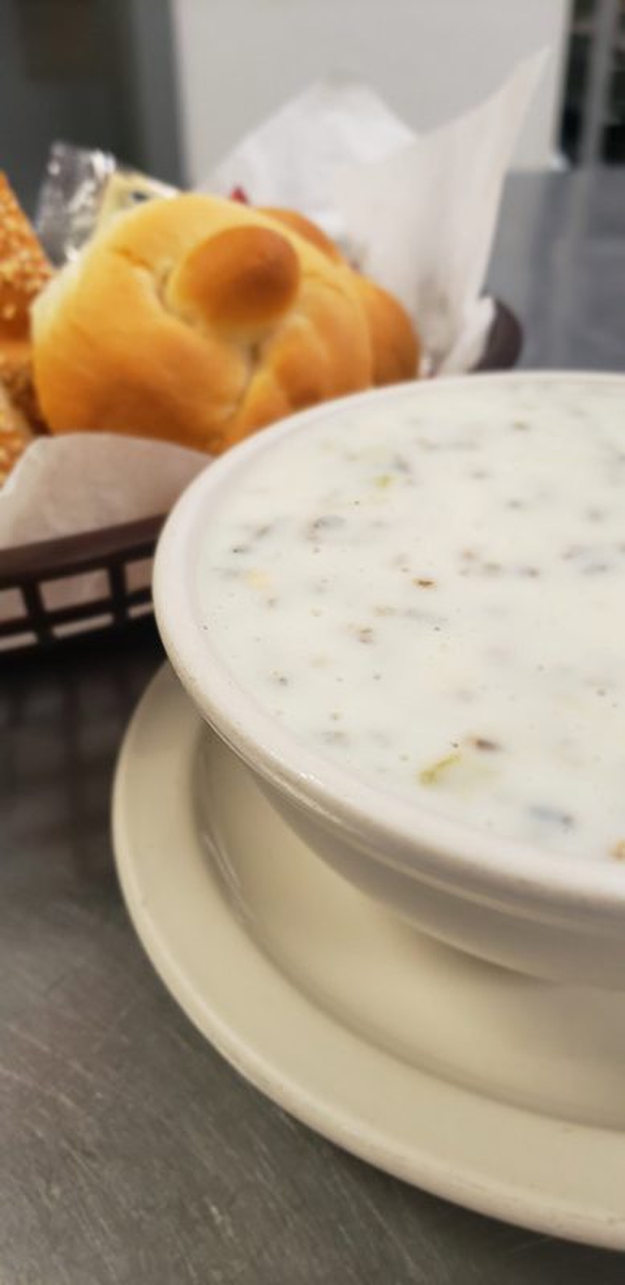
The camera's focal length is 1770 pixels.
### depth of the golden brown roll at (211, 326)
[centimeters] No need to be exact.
45

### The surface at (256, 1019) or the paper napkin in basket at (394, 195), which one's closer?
surface at (256, 1019)

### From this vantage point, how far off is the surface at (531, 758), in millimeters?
336

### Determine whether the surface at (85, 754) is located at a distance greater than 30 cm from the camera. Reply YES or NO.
YES

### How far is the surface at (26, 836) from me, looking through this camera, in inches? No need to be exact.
16

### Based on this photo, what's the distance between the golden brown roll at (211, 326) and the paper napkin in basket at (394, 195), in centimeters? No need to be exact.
13

